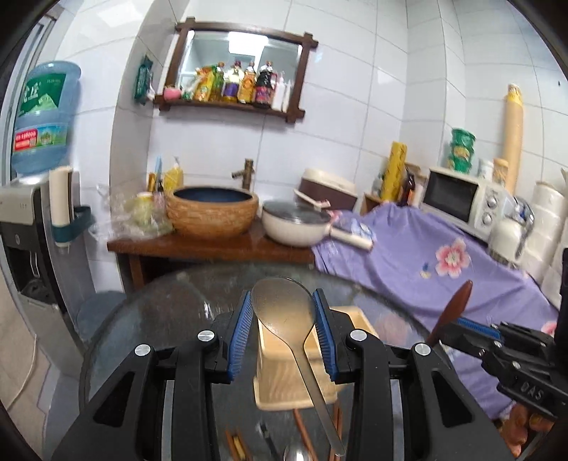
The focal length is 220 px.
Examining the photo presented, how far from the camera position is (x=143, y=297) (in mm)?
428

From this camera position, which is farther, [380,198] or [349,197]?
[380,198]

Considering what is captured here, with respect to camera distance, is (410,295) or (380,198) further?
(380,198)

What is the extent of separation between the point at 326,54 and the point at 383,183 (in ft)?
2.807

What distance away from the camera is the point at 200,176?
3.403ft

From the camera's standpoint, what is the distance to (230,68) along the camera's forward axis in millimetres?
825

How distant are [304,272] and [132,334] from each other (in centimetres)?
52.3

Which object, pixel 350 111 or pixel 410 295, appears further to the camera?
pixel 350 111

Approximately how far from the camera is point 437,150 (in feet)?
3.016

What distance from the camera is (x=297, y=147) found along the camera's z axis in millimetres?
1102

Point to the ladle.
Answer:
(284, 316)

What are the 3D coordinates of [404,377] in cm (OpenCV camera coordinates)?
(4.7, 5.4, 6.2)

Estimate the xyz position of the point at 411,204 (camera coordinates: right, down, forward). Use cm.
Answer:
(68.3, -18.5, 100.7)

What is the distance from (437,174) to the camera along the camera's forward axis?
856 millimetres

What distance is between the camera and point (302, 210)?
88.9 centimetres

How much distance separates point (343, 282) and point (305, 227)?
241 millimetres

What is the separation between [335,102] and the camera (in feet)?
3.404

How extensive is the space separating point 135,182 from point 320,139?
0.983 metres
